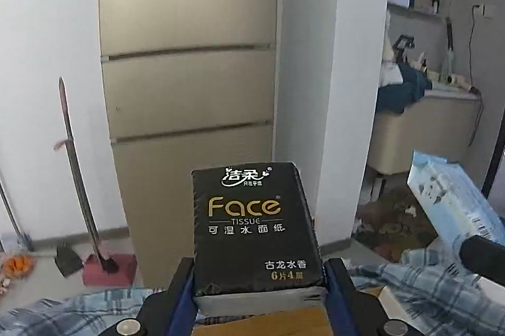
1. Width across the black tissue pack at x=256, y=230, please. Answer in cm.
4.6 centimetres
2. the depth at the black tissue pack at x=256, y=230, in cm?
12.3 centimetres
